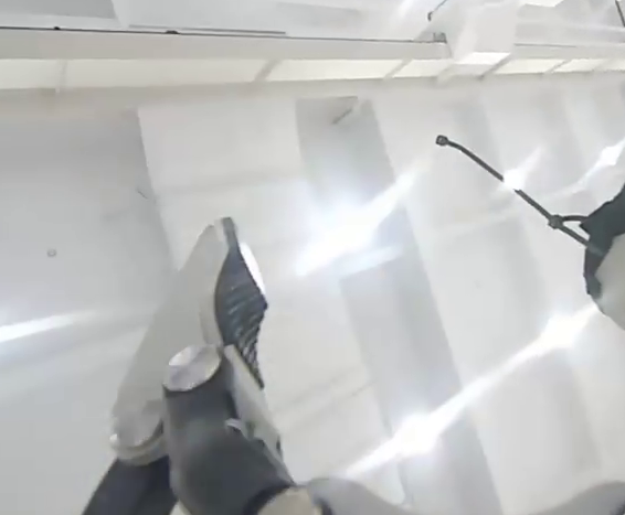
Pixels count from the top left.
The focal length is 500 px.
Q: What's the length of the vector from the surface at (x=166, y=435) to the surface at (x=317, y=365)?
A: The real-world distance between the surface at (x=166, y=435) and the surface at (x=317, y=365) is approximately 5.2 m.
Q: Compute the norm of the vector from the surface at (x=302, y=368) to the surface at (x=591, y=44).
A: The real-world distance between the surface at (x=302, y=368) and the surface at (x=591, y=44) is approximately 5.3 m.
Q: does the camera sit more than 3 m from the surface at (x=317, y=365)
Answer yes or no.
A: Yes
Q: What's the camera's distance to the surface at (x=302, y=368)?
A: From where the picture was taken, the surface at (x=302, y=368) is about 5.2 m away.
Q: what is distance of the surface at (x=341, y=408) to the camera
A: Relative to the camera, the surface at (x=341, y=408) sits at a depth of 5.1 m.
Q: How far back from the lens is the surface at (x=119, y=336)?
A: The range from the camera to the surface at (x=119, y=336) is 5.0 m.
